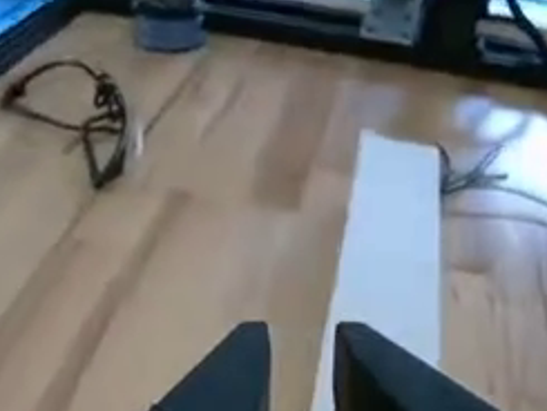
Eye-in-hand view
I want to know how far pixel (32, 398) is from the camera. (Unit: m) 0.34 metres
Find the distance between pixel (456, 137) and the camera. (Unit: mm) 577 millimetres
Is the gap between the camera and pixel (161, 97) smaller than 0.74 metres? Yes
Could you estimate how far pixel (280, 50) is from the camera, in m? 0.69 metres
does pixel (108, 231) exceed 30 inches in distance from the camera No
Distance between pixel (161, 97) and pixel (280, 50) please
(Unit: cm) 15 centimetres
